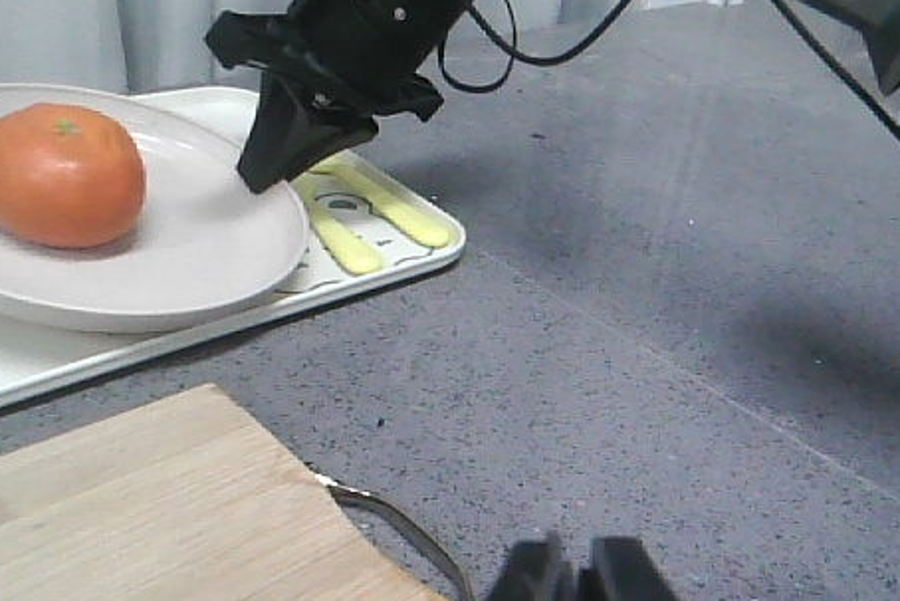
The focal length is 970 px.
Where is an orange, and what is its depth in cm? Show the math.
Pixel: (60, 167)
Opposite edges: (60, 104), (60, 246)
Span in the image = 246 − 104 = 142 px
Real span ≈ 6.9 cm
Distance from the camera = focal length × real span ÷ span in the image = 970 × 6.9 ÷ 142 = 47.1 cm
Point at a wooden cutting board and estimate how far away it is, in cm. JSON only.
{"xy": [151, 578], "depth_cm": 33.5}
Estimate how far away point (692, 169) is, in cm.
75.2
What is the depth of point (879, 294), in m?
0.633
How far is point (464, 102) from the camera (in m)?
0.789
